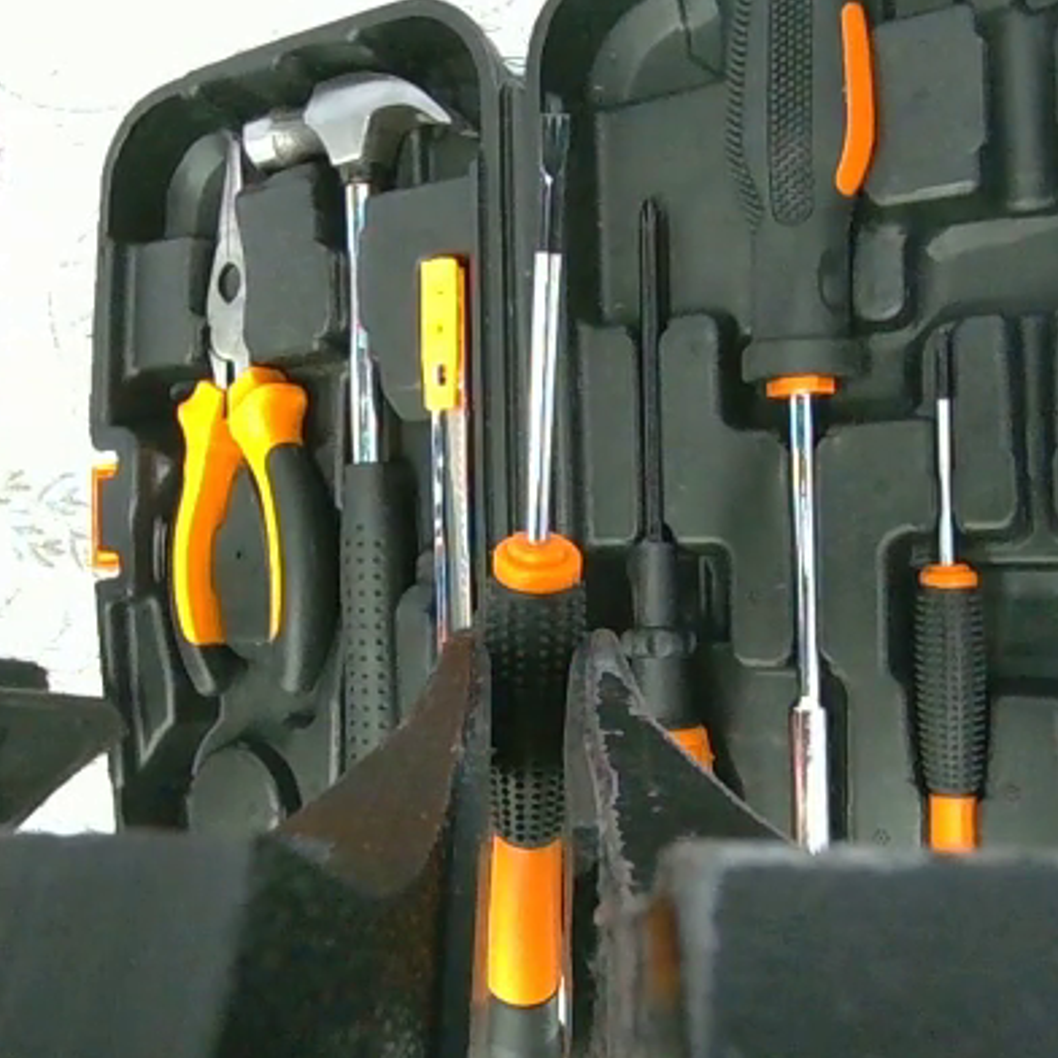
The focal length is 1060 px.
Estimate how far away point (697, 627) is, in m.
0.243
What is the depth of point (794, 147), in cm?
21.8
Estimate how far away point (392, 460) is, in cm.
29.2
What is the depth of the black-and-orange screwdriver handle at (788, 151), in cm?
22.0
